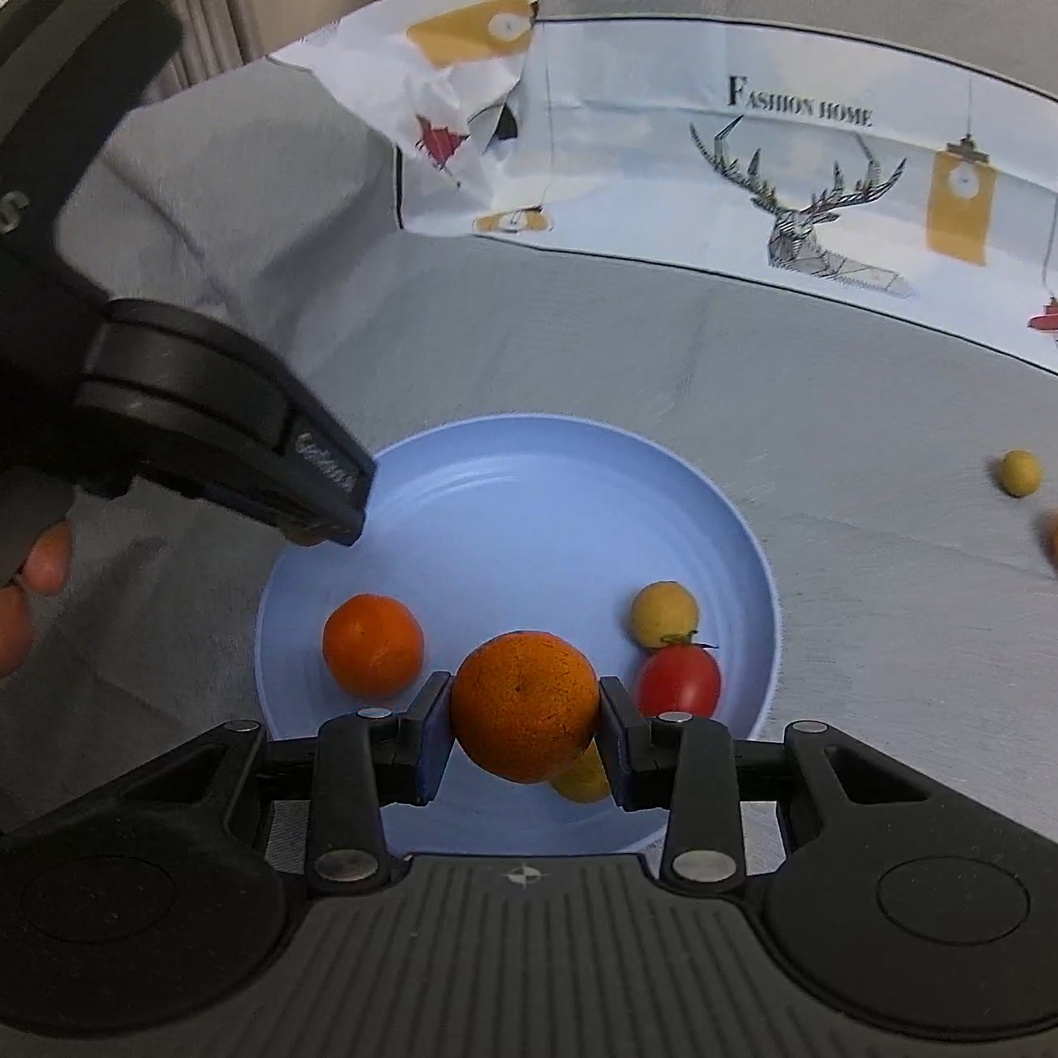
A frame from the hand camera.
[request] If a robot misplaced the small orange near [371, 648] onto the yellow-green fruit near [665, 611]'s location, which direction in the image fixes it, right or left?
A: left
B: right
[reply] A
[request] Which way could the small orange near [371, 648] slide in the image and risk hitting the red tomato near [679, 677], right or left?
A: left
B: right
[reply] B
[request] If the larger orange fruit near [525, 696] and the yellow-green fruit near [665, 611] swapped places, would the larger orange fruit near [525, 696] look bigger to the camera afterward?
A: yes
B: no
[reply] B
